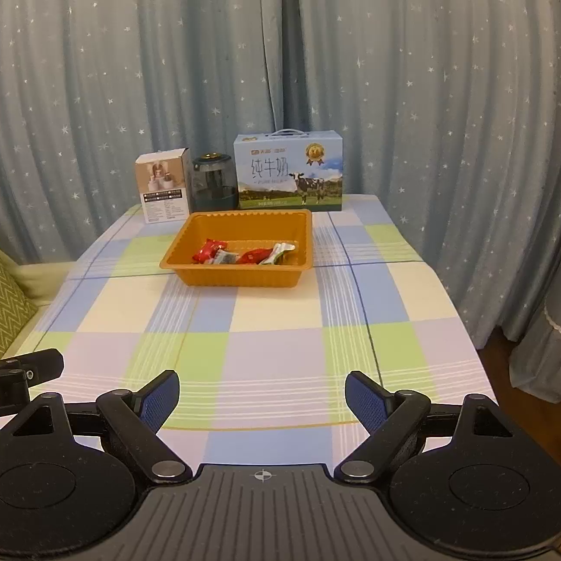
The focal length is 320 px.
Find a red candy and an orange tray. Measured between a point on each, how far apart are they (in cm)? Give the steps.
Red candy: at (211, 246), depth: about 65.9 cm
Orange tray: at (245, 230), depth: about 71.1 cm
Offset in the image plane: about 8.0 cm
Depth offset = 71.1 - 65.9 = 5.2 cm
Distance = sqrt(offset in the image plane^2 + depth offset^2) = sqrt(8.0^2 + 5.2^2) = 9.5 cm
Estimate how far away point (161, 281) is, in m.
0.639
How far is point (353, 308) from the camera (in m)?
0.533
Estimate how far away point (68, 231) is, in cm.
117.0
